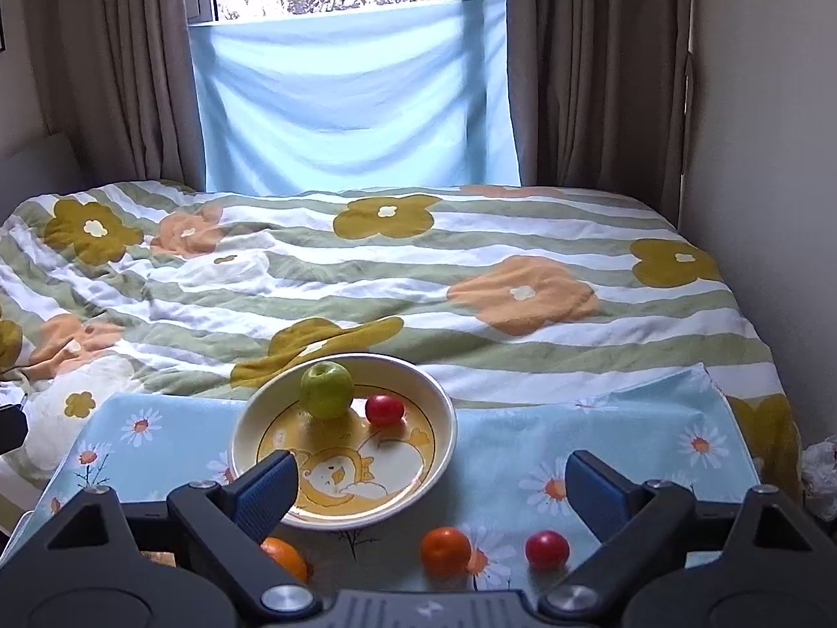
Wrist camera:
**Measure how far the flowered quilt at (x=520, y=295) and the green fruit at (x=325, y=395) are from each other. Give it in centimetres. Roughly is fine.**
58

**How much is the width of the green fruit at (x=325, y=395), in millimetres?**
49

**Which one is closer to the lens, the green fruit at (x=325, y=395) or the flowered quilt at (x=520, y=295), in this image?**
green fruit

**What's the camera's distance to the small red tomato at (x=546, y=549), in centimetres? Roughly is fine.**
32

